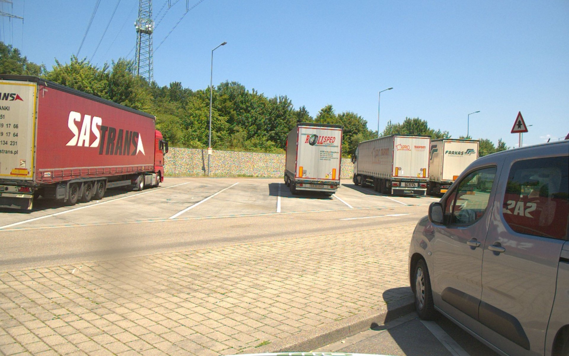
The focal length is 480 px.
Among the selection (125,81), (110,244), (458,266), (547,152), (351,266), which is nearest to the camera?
(547,152)

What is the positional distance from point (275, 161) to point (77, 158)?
3868 centimetres

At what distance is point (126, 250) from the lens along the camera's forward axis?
8.88 meters

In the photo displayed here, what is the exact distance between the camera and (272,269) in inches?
276

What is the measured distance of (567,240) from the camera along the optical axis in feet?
9.52

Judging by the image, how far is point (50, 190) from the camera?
16.3 metres

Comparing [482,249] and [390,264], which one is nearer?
[482,249]

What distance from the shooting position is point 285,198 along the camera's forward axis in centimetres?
2641

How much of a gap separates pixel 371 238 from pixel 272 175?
147ft

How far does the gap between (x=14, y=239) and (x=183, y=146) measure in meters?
39.8

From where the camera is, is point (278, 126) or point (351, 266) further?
point (278, 126)

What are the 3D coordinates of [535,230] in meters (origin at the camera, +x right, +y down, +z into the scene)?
(1.66, 0.35, 3.22)

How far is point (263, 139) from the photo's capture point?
5750cm

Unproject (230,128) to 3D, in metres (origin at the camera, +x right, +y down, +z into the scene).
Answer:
(-6.80, -5.16, 55.28)

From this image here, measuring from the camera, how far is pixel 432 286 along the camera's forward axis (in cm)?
506

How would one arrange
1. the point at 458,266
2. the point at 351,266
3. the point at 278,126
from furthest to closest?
1. the point at 278,126
2. the point at 351,266
3. the point at 458,266

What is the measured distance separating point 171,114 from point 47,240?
43.3 m

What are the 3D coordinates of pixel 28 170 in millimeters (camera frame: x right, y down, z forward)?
(-8066, -131, 14800)

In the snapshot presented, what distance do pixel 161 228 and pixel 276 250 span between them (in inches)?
200

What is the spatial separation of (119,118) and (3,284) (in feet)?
56.1

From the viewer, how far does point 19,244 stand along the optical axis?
9642 millimetres

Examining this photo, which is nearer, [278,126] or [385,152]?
[385,152]

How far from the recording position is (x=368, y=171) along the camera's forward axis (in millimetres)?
40003
